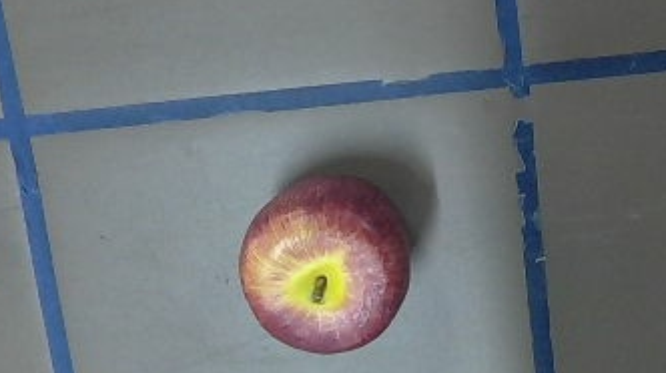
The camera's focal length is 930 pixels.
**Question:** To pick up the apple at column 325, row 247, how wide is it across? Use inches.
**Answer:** 2.8 inches wide.

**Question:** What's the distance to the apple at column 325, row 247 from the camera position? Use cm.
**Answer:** That's 39.0 centimeters.

